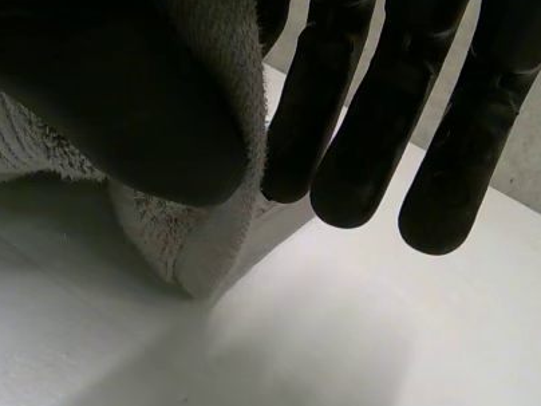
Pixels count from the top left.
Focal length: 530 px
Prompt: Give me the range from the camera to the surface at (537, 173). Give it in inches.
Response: 24.5 in

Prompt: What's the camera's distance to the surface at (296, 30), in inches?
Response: 27.4 in

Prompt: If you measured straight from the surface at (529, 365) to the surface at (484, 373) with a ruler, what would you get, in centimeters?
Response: 4.4 cm

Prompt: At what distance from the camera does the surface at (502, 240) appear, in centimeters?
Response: 47.0 cm

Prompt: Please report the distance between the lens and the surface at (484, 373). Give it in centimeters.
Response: 26.0 cm

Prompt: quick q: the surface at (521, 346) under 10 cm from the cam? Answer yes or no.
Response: no

